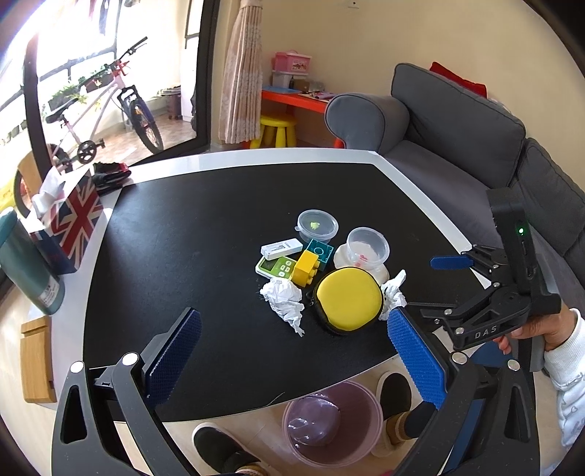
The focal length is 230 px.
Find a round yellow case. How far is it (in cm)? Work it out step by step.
Position in the image: (349, 300)
Endpoints: (336, 270), (364, 325)
Apparent span = sqrt((364 - 336)**2 + (325 - 270)**2) = 62 px
Actual span ~ 6.8 cm
Distance = focal length * actual span / apparent span = 230 * 6.8 / 62 = 25.2 cm
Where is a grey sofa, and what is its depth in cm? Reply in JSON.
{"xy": [457, 139], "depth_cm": 80.2}
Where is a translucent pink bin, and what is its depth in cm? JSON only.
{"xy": [331, 421], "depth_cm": 47.9}
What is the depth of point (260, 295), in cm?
26.0
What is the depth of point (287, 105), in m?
1.506
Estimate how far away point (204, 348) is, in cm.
20.5
